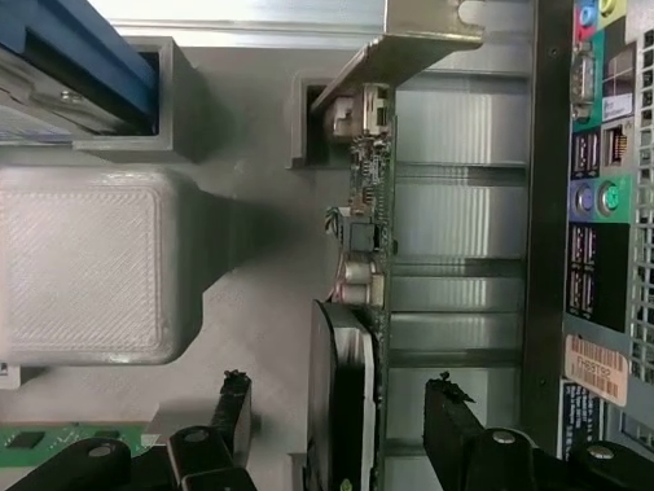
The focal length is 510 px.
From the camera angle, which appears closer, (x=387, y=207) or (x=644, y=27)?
(x=387, y=207)

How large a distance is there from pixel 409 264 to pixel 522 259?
0.049 meters

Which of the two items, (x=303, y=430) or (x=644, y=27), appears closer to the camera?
(x=644, y=27)

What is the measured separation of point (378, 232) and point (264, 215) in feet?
0.268

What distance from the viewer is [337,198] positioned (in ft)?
0.698

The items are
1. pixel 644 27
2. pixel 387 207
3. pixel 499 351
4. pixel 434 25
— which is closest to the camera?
pixel 434 25

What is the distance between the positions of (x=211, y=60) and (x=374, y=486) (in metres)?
0.167

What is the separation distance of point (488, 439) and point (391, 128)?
0.250 ft

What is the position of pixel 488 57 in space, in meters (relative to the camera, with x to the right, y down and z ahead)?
(0.069, -0.080, 0.217)

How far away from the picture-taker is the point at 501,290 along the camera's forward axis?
0.223 m

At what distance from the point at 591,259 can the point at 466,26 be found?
130 millimetres

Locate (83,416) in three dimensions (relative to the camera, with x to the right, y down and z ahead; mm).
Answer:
(-101, 71, 211)

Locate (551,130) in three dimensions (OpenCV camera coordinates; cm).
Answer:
(8.9, -4.6, 20.2)

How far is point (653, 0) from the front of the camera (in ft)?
0.516

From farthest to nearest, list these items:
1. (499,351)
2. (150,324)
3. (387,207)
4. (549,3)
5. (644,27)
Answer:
(499,351), (549,3), (644,27), (387,207), (150,324)

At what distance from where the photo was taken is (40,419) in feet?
0.686

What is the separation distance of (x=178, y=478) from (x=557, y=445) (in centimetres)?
17.8

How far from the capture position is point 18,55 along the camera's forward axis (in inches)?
3.60

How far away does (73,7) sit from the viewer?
4.20 inches

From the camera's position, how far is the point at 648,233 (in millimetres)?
160

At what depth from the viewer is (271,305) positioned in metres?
0.214

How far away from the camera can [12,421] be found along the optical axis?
0.208m

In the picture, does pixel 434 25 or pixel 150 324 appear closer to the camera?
pixel 150 324
